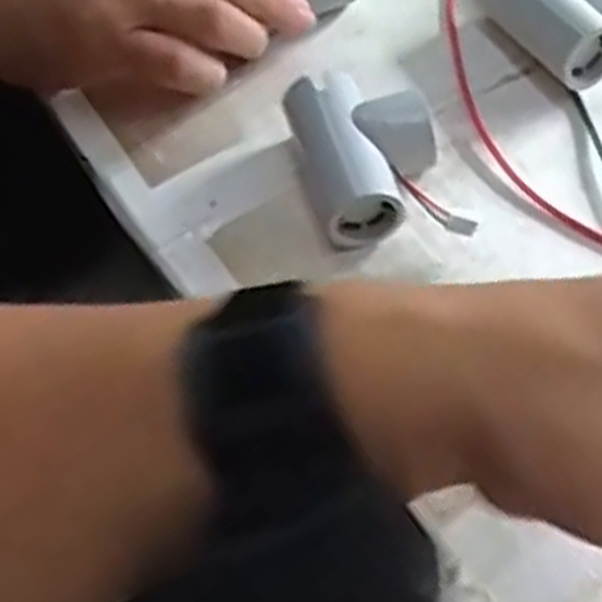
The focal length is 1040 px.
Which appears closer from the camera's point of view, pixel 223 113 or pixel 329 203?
pixel 329 203

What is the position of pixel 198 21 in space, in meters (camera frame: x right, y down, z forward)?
(-0.044, -0.122, 0.461)

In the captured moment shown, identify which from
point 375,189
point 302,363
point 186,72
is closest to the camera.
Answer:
point 302,363

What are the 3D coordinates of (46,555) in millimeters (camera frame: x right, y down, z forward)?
(-63, 63, 266)

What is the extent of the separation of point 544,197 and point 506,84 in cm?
7.0

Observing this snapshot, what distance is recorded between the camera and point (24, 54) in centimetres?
49.1

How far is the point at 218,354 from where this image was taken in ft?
0.826

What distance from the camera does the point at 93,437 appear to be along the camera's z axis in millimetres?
254

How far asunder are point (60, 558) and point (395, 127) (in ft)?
0.782

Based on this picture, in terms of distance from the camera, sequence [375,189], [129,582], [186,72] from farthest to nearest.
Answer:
[186,72] > [375,189] > [129,582]

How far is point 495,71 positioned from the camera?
0.490 meters

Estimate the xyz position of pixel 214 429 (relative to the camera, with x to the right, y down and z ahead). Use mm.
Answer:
(-20, 30, 247)

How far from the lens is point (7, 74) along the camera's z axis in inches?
19.72

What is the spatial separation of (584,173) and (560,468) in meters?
0.252

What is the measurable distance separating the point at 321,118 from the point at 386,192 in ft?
0.158

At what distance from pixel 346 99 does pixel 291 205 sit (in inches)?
2.01

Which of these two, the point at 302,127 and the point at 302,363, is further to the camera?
the point at 302,127

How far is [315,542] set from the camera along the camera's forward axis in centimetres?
24.0

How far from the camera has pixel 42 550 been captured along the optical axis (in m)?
0.265

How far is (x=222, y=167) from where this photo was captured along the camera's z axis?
466 millimetres

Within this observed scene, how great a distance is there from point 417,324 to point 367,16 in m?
0.309

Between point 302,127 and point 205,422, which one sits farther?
point 302,127

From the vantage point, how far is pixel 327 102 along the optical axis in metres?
0.440
